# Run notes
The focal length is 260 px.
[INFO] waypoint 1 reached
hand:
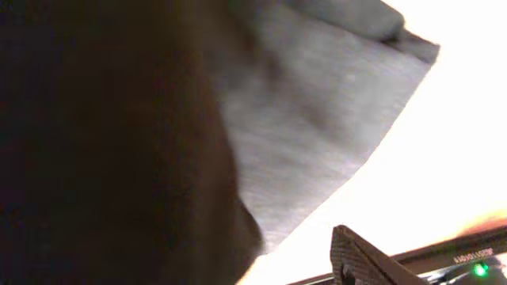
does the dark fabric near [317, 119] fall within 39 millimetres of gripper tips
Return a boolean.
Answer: false
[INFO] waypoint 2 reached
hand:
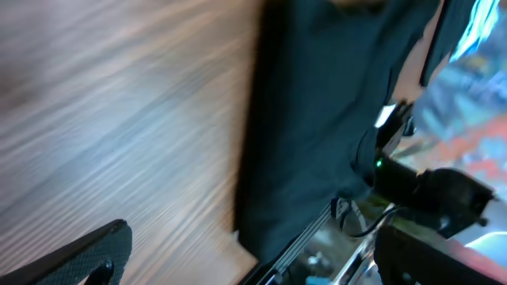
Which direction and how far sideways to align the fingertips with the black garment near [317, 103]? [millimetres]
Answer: 42 millimetres to the right
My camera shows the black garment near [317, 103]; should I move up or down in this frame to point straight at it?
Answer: up
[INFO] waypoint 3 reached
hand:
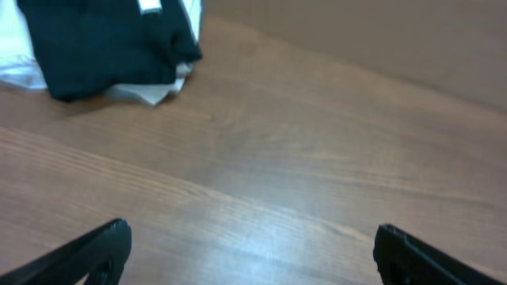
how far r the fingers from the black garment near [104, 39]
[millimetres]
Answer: 366 millimetres
